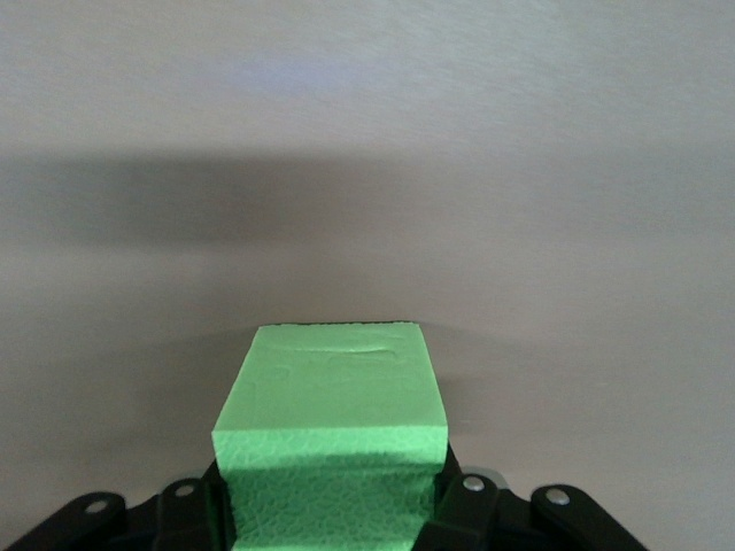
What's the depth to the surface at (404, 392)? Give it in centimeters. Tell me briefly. It's 12.3 centimeters away.
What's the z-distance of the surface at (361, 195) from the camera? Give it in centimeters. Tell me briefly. It's about 14.8 centimeters away.
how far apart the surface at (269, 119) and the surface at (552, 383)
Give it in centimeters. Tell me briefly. I get 14.4 centimeters.
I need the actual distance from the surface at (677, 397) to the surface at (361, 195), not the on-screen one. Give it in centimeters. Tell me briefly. 15.4 centimeters
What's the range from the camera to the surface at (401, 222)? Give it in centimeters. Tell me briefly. The surface at (401, 222) sits about 15.2 centimeters away.
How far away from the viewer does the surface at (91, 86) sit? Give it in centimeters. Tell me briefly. That's 13.4 centimeters.
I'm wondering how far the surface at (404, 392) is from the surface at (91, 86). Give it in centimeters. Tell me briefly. I'd say 13.1 centimeters.
